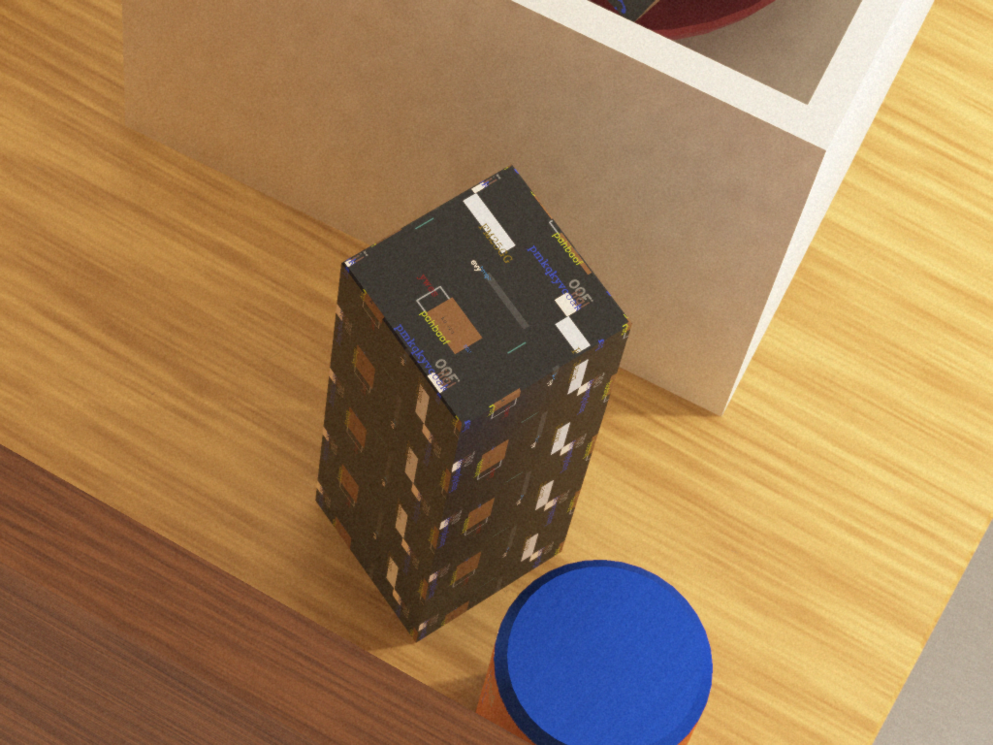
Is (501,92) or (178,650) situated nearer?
(178,650)

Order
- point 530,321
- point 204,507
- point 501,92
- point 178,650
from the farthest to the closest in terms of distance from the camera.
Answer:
point 204,507
point 501,92
point 530,321
point 178,650

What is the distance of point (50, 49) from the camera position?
128.6 cm

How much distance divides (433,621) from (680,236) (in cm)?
17.1

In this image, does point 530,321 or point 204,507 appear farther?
point 204,507

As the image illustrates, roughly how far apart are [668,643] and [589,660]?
28 mm

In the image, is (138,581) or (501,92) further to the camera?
(501,92)

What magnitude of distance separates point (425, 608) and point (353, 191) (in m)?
0.169

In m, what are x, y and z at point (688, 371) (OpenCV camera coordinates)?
(0.072, -0.001, 1.229)

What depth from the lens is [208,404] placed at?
4.039ft

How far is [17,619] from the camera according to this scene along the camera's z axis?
63.2 cm

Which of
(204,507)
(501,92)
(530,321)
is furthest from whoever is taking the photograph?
(204,507)

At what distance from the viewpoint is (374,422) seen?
1094 millimetres

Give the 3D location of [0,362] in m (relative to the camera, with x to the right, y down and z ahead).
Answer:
(-0.188, -0.004, 1.230)

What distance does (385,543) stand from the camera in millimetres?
1164

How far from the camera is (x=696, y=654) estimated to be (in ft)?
3.581

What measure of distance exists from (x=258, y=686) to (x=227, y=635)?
0.011 m

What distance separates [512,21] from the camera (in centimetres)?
107.1

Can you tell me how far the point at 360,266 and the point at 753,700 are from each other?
0.887 ft

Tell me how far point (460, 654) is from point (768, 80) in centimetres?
27.5

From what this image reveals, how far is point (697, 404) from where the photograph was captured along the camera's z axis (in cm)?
124.9

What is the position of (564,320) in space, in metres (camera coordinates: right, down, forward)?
(0.022, -0.016, 1.030)

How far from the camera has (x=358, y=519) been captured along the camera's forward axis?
3.867 feet
